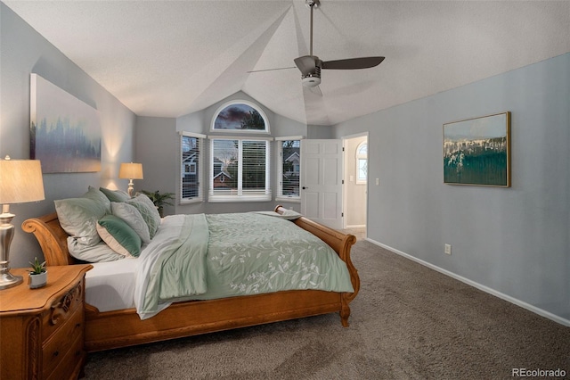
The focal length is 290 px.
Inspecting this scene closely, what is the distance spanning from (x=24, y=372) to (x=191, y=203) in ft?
16.1

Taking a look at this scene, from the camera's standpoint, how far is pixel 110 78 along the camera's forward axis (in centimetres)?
336

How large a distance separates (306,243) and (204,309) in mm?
955

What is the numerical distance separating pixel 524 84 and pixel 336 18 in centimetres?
197

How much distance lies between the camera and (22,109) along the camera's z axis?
6.67ft

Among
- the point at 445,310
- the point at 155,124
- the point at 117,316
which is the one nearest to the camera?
the point at 117,316

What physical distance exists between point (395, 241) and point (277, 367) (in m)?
3.31

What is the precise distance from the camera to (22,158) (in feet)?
6.73

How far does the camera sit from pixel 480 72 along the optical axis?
313 centimetres

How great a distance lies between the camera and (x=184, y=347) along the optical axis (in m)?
2.15

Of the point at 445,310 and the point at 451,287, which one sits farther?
the point at 451,287

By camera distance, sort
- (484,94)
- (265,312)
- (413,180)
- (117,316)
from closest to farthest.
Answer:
1. (117,316)
2. (265,312)
3. (484,94)
4. (413,180)

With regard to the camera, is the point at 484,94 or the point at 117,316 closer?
the point at 117,316

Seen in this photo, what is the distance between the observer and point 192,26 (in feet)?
9.27

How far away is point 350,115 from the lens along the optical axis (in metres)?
5.63

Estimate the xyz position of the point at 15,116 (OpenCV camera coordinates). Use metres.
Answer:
(-1.84, -0.50, 1.97)

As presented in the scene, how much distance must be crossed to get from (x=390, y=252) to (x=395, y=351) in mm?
2667

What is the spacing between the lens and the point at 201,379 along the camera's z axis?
71.5 inches

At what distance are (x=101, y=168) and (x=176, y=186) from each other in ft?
7.14

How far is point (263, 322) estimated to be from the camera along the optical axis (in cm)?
229

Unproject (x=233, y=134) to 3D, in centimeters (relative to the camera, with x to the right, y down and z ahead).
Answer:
(-115, -125, 645)

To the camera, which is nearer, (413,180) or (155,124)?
(413,180)

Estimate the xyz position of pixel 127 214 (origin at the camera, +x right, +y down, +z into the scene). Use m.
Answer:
(-1.31, 0.20, 2.40)
